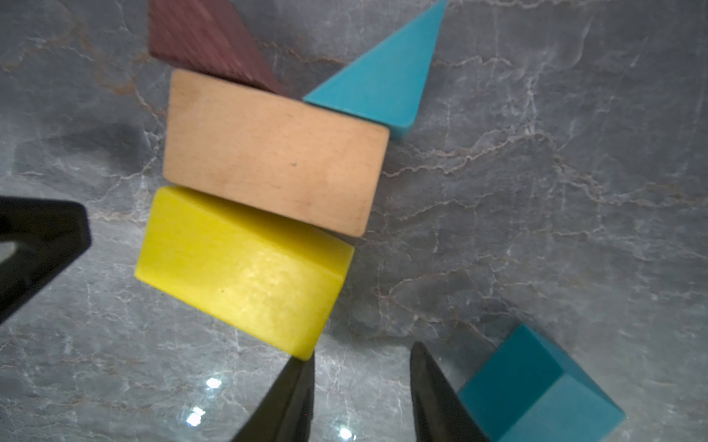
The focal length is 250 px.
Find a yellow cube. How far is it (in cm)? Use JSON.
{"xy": [249, 264], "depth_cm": 7.3}
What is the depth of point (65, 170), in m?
0.11
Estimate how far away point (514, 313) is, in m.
0.10
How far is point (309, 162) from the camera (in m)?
0.07
